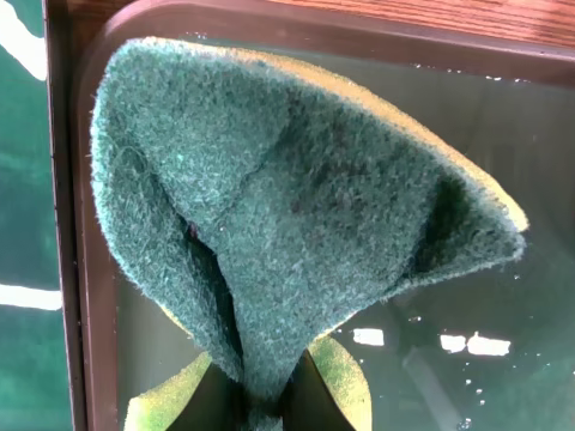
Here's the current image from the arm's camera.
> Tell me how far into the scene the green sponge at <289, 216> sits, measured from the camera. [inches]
2.5 in
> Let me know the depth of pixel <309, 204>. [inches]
2.4 in
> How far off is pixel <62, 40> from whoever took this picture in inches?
5.6 in
